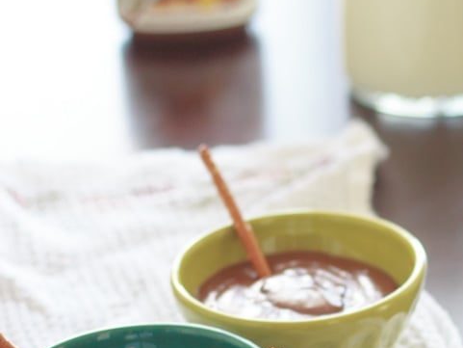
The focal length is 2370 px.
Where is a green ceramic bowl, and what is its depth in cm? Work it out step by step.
Pixel: (321, 334)
Edge pixels: (171, 273), (412, 309)
Apparent size = √((412 − 171)² + (309 − 273)²) = 244 px
Physical size ≈ 10.0 cm
Depth = focal length × physical size ÷ apparent size = 2370 × 10.0 ÷ 244 = 97.1 cm
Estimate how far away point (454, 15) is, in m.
1.22
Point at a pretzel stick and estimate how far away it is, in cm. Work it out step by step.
Pixel: (237, 216)
Edge pixels: (200, 146), (266, 277)
Apparent size = √((266 − 200)² + (277 − 146)²) = 147 px
Physical size ≈ 6.3 cm
Depth = focal length × physical size ÷ apparent size = 2370 × 6.3 ÷ 147 = 101.6 cm
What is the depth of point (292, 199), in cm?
116.5
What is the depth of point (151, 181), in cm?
119.9
